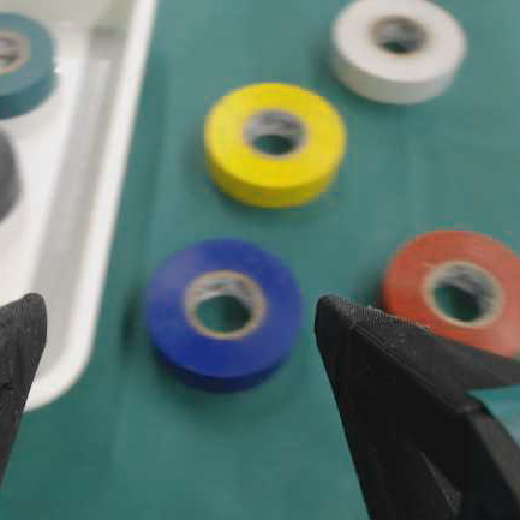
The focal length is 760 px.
is the blue tape roll at (213, 360) over 0.05 meters wide
Yes.

